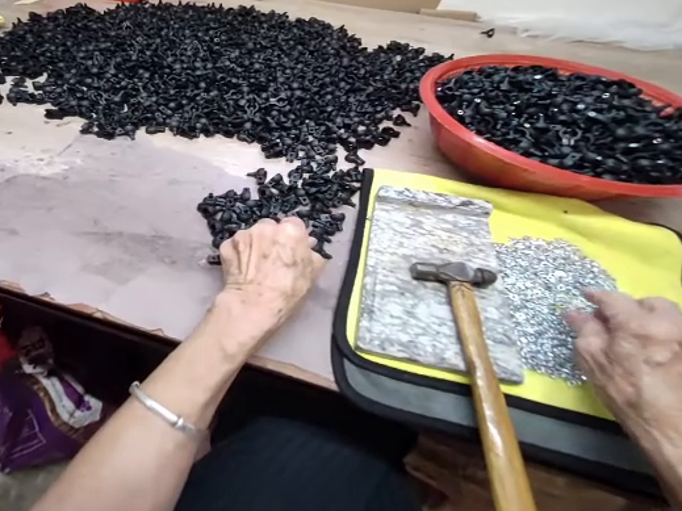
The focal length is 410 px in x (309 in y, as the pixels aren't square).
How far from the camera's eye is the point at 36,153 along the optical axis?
39.6 centimetres

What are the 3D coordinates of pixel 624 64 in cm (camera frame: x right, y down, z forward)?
(52.3, -47.7, 84.7)

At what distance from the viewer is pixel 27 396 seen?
0.707 m

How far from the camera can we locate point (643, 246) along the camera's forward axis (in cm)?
49.1

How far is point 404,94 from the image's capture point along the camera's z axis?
597 mm

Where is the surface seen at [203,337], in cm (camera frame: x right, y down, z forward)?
(-9.2, 7.2, 28.9)

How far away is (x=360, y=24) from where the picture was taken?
738 millimetres

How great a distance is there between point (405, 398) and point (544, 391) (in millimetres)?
102

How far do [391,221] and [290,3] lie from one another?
740 mm

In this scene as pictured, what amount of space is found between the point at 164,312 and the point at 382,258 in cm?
20.0

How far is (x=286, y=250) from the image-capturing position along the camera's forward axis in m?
0.317

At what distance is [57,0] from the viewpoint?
59.3 cm

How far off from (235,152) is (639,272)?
425mm

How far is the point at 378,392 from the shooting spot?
0.355m

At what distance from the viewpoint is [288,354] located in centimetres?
35.2

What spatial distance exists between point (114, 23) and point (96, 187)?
0.494m

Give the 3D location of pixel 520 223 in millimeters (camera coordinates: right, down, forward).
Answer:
(181, -50, 502)
